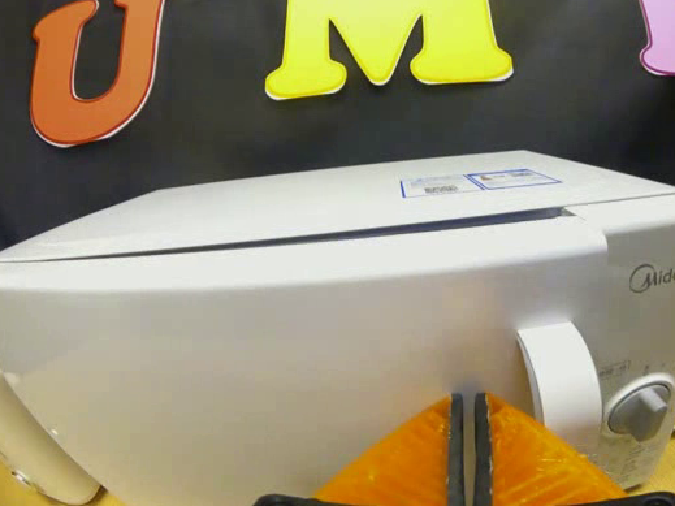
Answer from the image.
[request] camera to the surface at (357, 229) distance pls
[millimeters] Tell me briefly.
[reply] Close to 148 millimetres.
[request] From where the camera stands, is the surface at (552, 256) or the surface at (355, 145) closer? Answer in a sentence.
[reply] The surface at (552, 256) is in front.
[request] Quick one: depth of the surface at (598, 249)? [millimeters] Tell me briefly.
[reply] Close to 119 millimetres.
[request] what is distance of the surface at (247, 334) to the camera
[millimeters] Tell me briefly.
[reply] Depth: 140 millimetres.
[request] Tell me the distance from the viewpoint to the surface at (637, 367). [millimeters] Answer in a sentence.
[reply] Its depth is about 139 millimetres.
[request] depth from camera for the surface at (204, 143)
[millimeters] Tell me briefly.
[reply] 551 millimetres.
